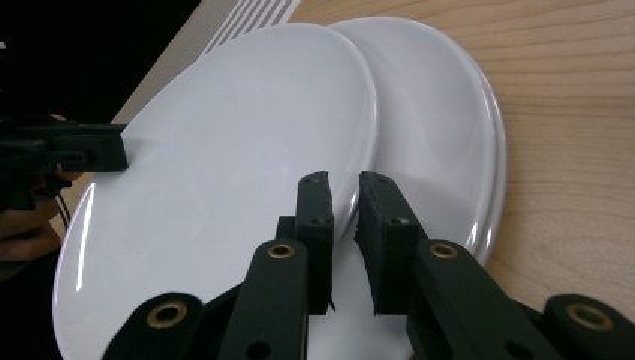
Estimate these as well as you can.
(1) Depth order question: does point 181,123 come after point 208,203 going away from the camera? Yes or no?
Solution: yes
(2) Please identify which of point 509,126 and point 322,30 is nearest the camera. Reply in plain English.
Solution: Out of point 509,126 and point 322,30, closest to the camera is point 509,126.
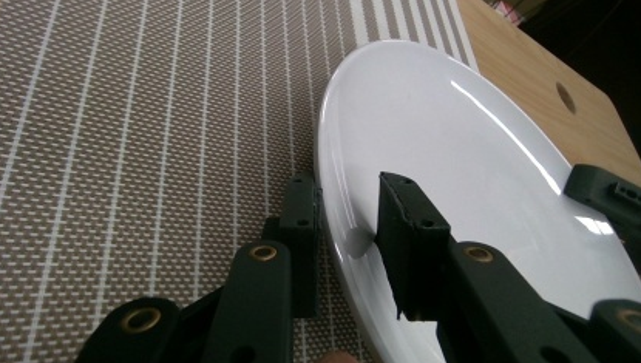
(3) Depth order question: does point 410,173 come after point 420,348 going away from the camera? Yes or no?
Solution: yes
(4) Please identify which of point 399,53 and point 600,30 is nearest the camera. Reply in plain English.
Solution: Out of point 399,53 and point 600,30, closest to the camera is point 399,53.
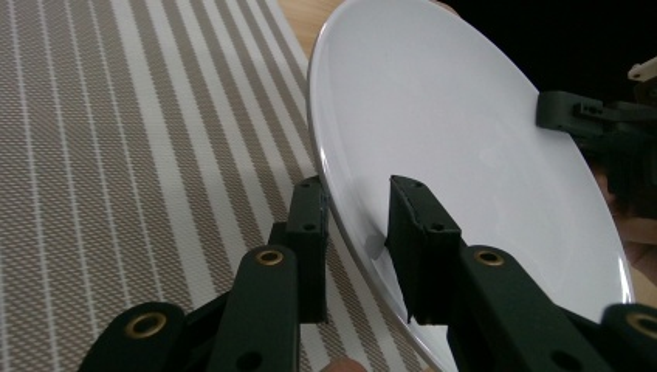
(5) Depth order question: does point 98,67 come after point 55,289 going away from the camera? Yes or no?
Solution: yes
(6) Please identify which of point 92,161 and point 36,346 is nearest the camera. Reply in plain English.
Solution: Out of point 92,161 and point 36,346, closest to the camera is point 36,346.
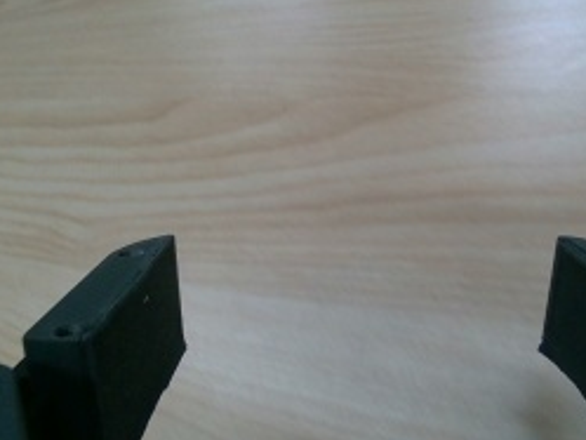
(7) Depth order question: does point 370,424 come after point 335,5 going away from the camera? Yes or no?
Solution: no
(8) Please identify which of point 464,118 and point 321,401 is nearest the camera. Reply in plain English.
Solution: Out of point 464,118 and point 321,401, closest to the camera is point 321,401.
